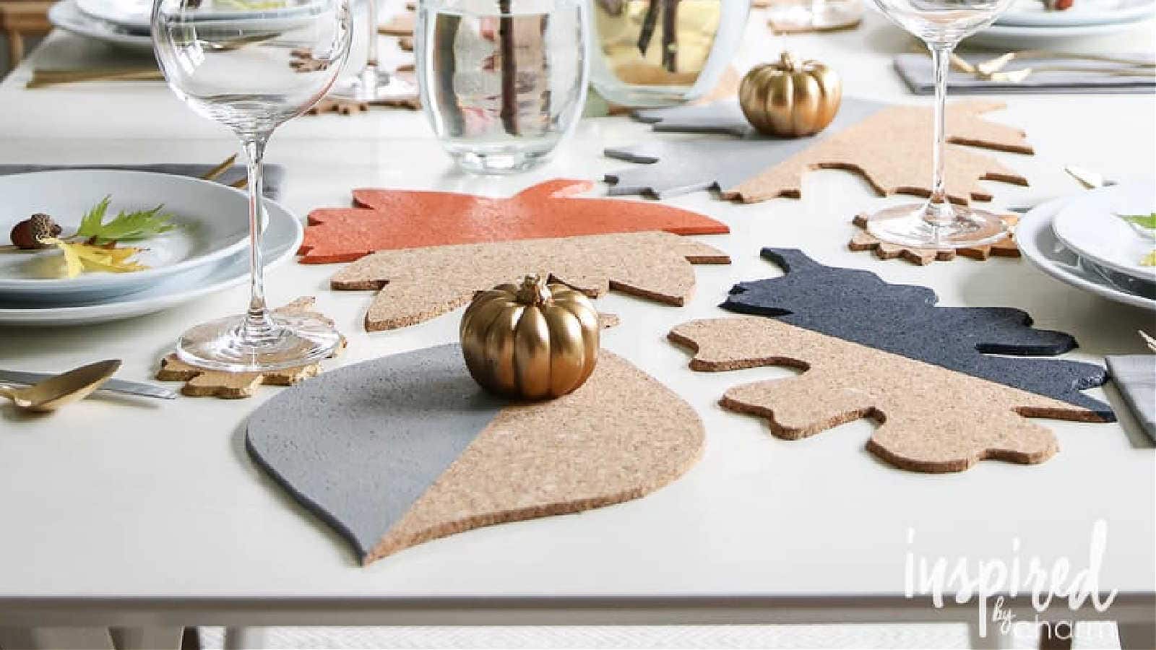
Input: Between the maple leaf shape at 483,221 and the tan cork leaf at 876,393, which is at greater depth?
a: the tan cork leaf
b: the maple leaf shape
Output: b
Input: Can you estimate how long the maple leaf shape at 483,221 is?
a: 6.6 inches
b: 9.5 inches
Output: b
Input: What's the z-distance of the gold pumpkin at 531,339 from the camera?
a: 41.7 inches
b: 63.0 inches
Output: a
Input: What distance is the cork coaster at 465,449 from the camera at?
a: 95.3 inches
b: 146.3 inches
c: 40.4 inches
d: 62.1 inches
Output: c
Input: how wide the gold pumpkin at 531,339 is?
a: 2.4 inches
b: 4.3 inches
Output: a
